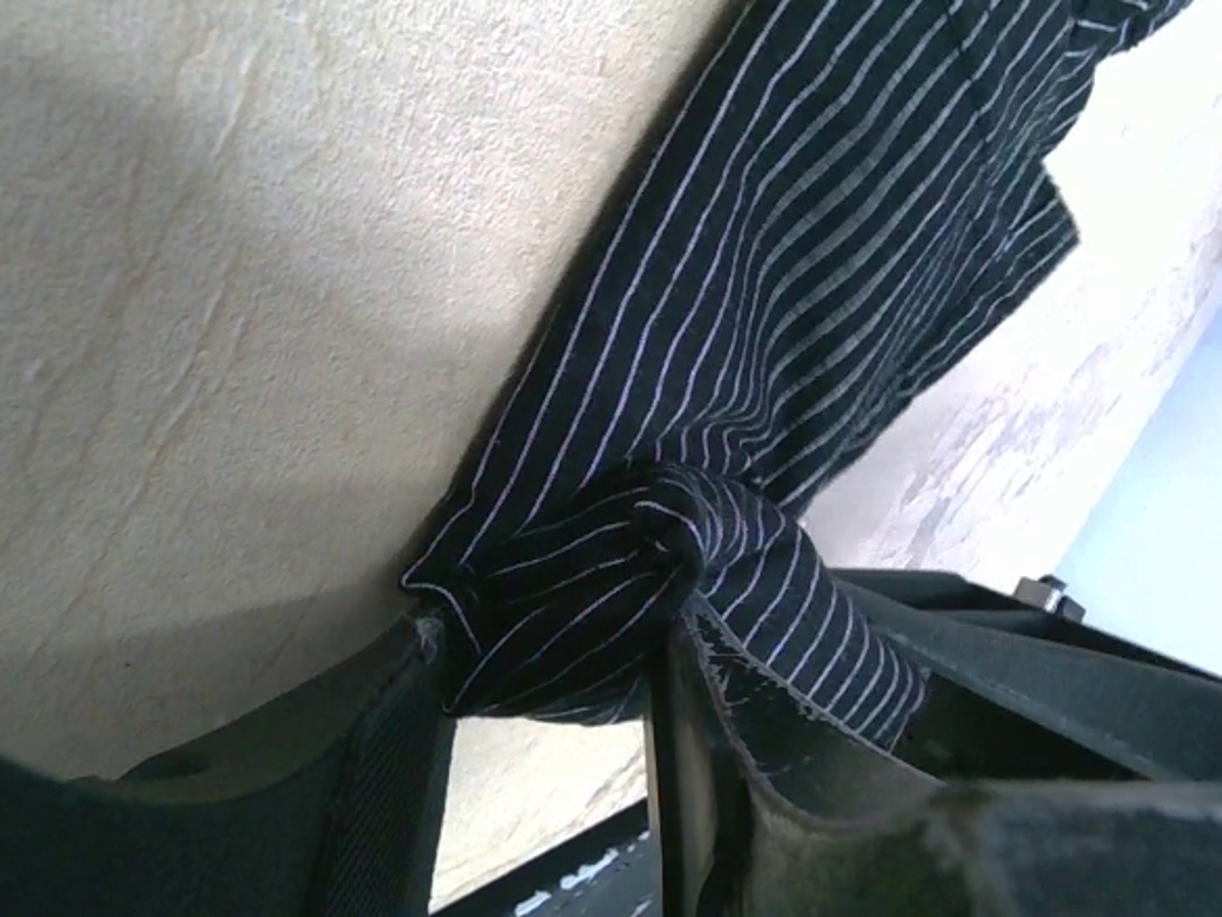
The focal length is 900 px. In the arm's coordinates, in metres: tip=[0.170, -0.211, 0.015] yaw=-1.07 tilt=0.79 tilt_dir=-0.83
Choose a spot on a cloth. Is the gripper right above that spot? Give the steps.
Cloth: pixel (840, 228)
Spot straight below the gripper: (569, 599)
Error right in the picture ≈ 0.071 m
Error up in the picture ≈ 0.042 m
Picture right, in the arm's axes = (cos(yaw), sin(yaw)) = (cos(-1.07), sin(-1.07)) = (0.480, -0.877)
Picture up, in the arm's axes = (-sin(yaw), cos(yaw)) = (0.877, 0.480)
Move = error right × picture right + error up × picture up = 0.071 × (0.480, -0.877) + 0.042 × (0.877, 0.480) = (0.071, -0.042) m
Target = tip + move = (0.170, -0.211) + (0.071, -0.042) = (0.241, -0.253) m
Distance to move = √(0.071² + (-0.042)²) = 0.082 m
Lined up (within 0.02 m)? 0.082 ≥ 0.02, so no
